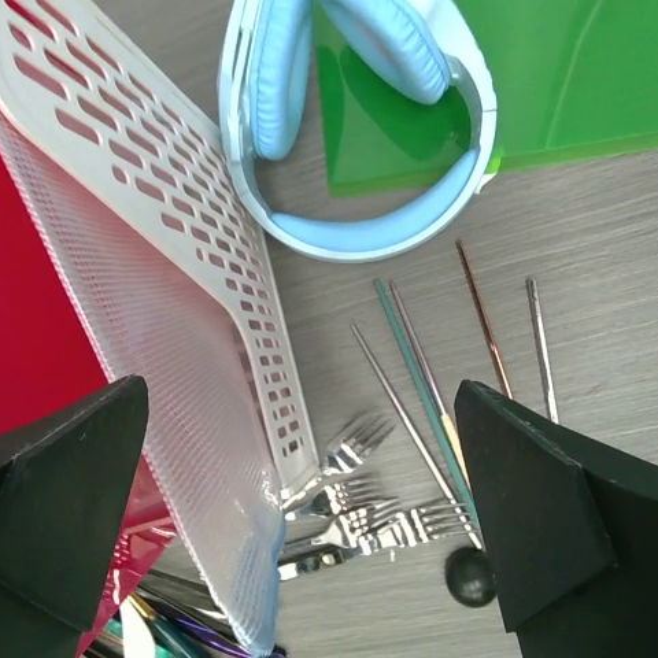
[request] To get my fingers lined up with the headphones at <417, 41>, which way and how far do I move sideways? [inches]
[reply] right: 2.6
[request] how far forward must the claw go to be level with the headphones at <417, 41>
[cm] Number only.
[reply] 25.4
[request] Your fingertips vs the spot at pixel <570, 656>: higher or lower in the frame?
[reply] higher
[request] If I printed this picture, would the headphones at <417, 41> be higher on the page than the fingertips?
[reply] yes
